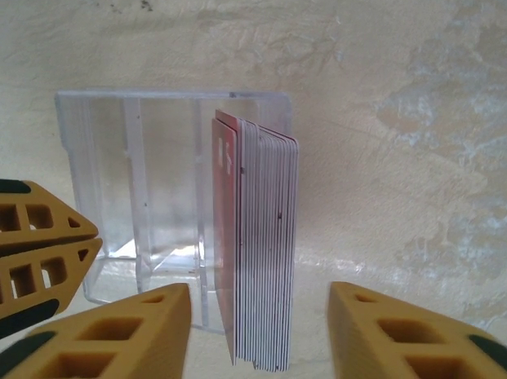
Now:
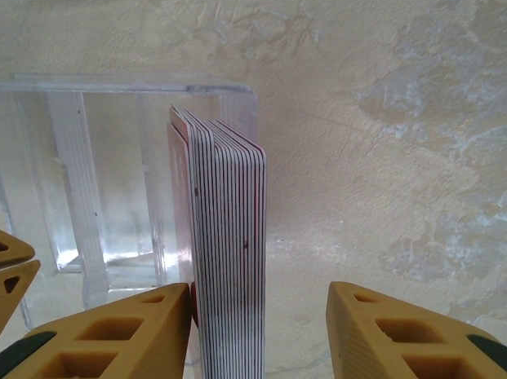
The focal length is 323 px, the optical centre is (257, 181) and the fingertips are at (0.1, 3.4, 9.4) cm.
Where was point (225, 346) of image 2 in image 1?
[258, 304]
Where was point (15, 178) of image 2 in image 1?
[82, 174]
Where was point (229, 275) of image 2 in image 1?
[264, 241]
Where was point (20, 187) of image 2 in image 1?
[85, 181]
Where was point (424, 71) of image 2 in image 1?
[434, 86]
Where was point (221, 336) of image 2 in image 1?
[255, 295]
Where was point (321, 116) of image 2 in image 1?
[342, 124]
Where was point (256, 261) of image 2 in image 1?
[288, 230]
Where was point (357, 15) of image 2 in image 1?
[374, 39]
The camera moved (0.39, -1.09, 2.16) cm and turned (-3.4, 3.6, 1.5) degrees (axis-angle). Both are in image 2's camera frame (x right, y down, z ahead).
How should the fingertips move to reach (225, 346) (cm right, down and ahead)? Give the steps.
Same point in image 1: (258, 304)
Lens distortion: small
Without the rotation = (258, 304) rotated by (3.4, -3.6, -1.5) degrees = (241, 283)
Parallax in y = 283 − 346 = -63 px
Pixels from centre = 283 − 181 = 102 px
Depth = (focal length × move down − pixels from centre × move ahead) ÷ parallax = (323 × (-1.09) − 102 × 2.16) ÷ (-63) = (-352.07 − 220.32) ÷ (-63) = -572.39 ÷ (-63) = 9.1 cm
Right of the camera = (x − centre x) × depth ÷ focal length = (225 − 257) × 9.1 ÷ 323 = -0.9 cm
Down from the camera = (y − centre y) × depth ÷ focal length = (346 − 181) × 9.1 ÷ 323 = 4.6 cm
From the fingertips = (right, down, depth) − fingertips = (-0.9, 4.6, 9.1) − (0.1, 3.4, 9.4) = (-1.0, 1.2, -0.3) cm
Between the fingers? maybe
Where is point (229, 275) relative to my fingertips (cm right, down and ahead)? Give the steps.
Same point in image 1: (264, 241)
Lens distortion: small
Without the rotation = (264, 241) rotated by (3.4, -3.6, -1.5) degrees = (245, 221)
Parallax in y = 221 − 275 = -54 px
Pixels from centre = 221 − 181 = 40 px
Depth = (focal length × move down − pixels from centre × move ahead) ÷ parallax = (323 × (-1.09) − 40 × 2.16) ÷ (-54) = (-352.07 − 86.4) ÷ (-54) = -438.47 ÷ (-54) = 8.1 cm
Right of the camera = (x − centre x) × depth ÷ focal length = (229 − 257) × 8.1 ÷ 323 = -0.7 cm
Down from the camera = (y − centre y) × depth ÷ focal length = (275 − 181) × 8.1 ÷ 323 = 2.4 cm
From the fingertips = (right, down, depth) − fingertips = (-0.7, 2.4, 8.1) − (0.1, 3.4, 9.4) = (-0.8, -1.0, -1.3) cm
Between the fingers? maybe
